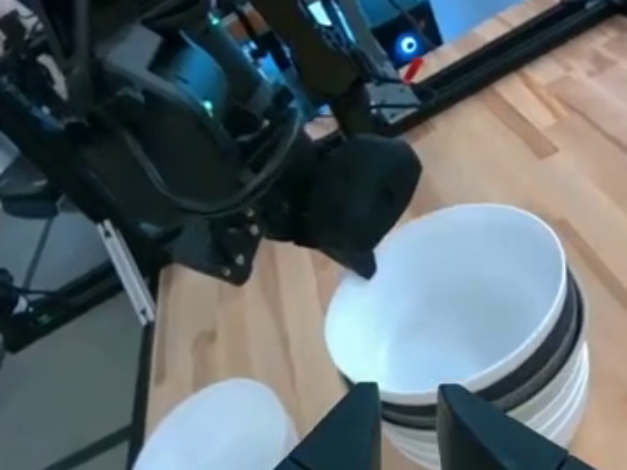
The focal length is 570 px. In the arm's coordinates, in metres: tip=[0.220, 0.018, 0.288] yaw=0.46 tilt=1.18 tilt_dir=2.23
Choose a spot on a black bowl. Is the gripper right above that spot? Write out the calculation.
Black bowl: at (560, 344)
Spot straight below the gripper: below the image
Offset right in the image ≈ 0.023 m
Offset up in the image ≈ 0.137 m
Image right, in the arm's axes = (cos(yaw), sin(yaw)) = (cos(0.46), sin(0.46)) = (0.896, 0.444)
Image up, in the arm's axes = (-sin(yaw), cos(yaw)) = (-0.444, 0.896)
Move = offset right · image right + offset up · image up = 0.023 · (0.896, 0.444) + 0.137 · (-0.444, 0.896) = (-0.040, 0.133) m
New position = tip + move = (0.220, 0.018) + (-0.040, 0.133) = (0.180, 0.151) m
Distance to move = √((-0.040)² + 0.133²) = 0.139 m
Lined up (within 0.02 m)? 0.139 ≥ 0.02, so no
